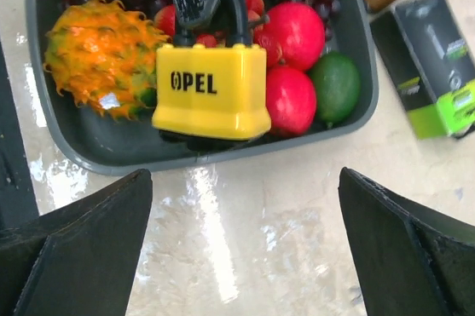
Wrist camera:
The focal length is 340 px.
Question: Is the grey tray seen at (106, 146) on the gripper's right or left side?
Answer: left

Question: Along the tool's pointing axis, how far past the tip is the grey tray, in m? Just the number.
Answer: 0.135

